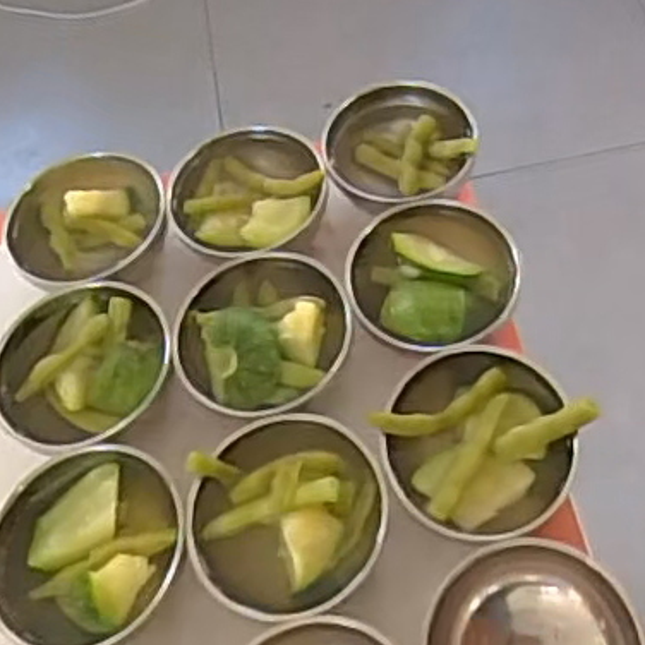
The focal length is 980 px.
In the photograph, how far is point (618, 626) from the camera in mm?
512

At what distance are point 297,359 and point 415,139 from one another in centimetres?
18.5

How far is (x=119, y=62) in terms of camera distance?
170.0 centimetres

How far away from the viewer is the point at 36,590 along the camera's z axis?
22.86 inches

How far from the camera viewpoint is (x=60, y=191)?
700mm

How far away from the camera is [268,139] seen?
27.37 inches

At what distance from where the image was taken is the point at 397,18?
5.489ft

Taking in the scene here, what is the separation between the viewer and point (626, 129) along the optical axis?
60.35 inches

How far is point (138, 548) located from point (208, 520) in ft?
0.131

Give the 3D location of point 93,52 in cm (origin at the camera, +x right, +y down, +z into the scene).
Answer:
(-40.6, -48.1, 171.8)

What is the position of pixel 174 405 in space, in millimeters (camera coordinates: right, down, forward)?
(-91, 48, 639)

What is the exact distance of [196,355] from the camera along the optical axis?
637mm

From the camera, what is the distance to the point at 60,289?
0.651 meters

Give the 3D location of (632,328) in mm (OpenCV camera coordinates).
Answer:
(444, 6, 1397)
